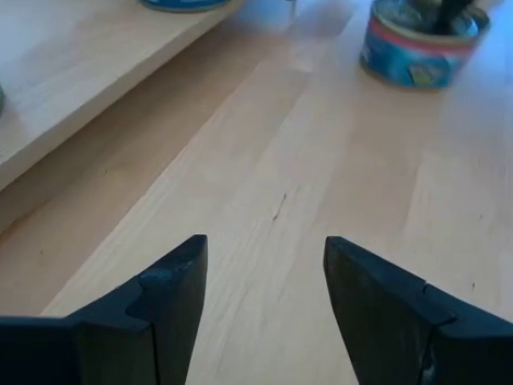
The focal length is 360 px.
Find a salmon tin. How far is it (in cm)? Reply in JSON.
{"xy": [417, 58], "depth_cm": 25.6}
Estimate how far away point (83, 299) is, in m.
0.150
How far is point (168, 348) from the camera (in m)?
0.069
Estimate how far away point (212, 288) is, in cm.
15.4
